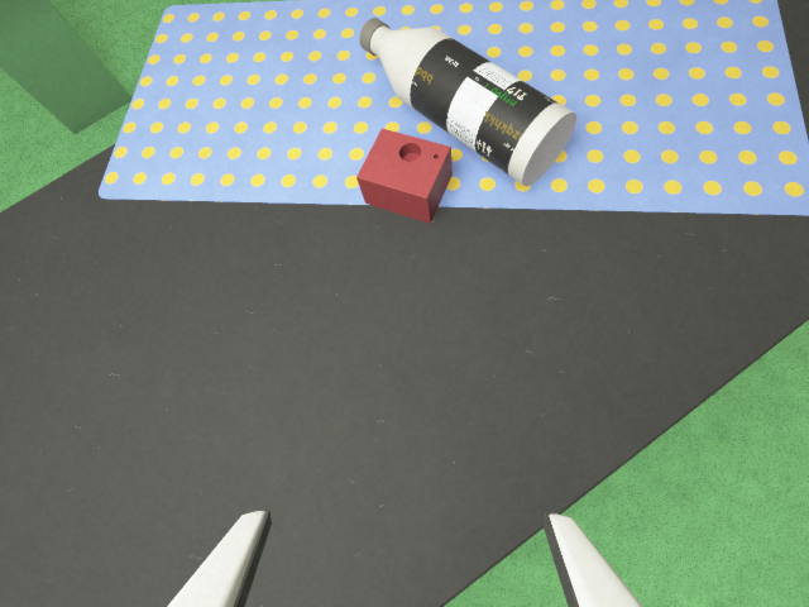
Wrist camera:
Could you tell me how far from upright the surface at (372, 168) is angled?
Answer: About 90 deg
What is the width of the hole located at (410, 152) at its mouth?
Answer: About 1.9 cm
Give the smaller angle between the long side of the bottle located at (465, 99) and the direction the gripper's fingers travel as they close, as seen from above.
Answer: About 44 deg
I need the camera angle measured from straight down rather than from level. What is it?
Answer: About 22 deg
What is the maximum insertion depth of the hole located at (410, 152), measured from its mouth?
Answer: About 1.4 cm
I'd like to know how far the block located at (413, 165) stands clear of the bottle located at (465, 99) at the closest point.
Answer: About 1.8 cm
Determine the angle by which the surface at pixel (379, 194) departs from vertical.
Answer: About 0 deg
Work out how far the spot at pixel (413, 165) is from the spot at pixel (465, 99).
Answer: About 6.8 cm
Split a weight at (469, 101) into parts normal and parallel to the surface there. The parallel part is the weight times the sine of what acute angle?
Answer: About 38 deg
